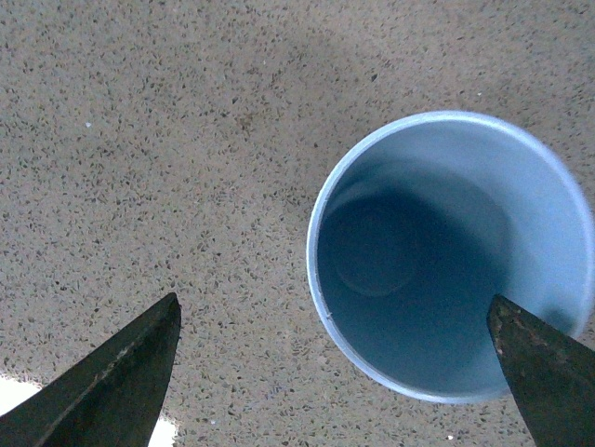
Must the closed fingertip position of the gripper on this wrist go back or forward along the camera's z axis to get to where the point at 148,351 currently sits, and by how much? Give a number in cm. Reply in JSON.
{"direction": "back", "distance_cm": 2.1}

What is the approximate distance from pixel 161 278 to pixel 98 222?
0.047 m

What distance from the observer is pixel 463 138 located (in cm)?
10.7

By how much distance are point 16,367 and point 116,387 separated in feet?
0.581

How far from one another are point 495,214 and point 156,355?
0.119 m

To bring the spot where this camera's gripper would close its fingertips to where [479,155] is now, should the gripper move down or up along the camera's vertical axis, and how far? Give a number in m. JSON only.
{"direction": "up", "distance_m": 0.044}

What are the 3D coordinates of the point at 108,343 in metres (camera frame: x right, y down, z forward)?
(-0.040, 0.024, 0.078)

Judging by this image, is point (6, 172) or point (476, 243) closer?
point (476, 243)

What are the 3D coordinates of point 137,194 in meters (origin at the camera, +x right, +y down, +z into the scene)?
(-0.088, -0.019, 0.203)

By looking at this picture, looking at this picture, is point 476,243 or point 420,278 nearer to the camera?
point 476,243

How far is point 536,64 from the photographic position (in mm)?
212

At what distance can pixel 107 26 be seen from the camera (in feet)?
0.698

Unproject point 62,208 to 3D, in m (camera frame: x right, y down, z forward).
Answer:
(-0.130, -0.011, 0.203)

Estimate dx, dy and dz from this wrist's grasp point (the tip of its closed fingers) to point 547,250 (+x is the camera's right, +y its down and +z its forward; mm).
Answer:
(67, -15, 9)

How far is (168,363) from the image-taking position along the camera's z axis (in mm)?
92

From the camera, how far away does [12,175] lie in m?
0.205

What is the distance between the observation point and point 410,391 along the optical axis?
0.093 meters

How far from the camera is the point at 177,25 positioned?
21.2 centimetres

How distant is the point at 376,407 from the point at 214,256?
0.118 m

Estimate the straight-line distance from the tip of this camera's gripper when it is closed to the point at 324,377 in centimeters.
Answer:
11.2

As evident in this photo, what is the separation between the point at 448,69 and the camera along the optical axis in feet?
0.693

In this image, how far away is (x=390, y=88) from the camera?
0.210 metres

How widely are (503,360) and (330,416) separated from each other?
12.7 centimetres

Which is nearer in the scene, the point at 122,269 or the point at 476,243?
the point at 476,243

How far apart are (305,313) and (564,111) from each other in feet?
0.609
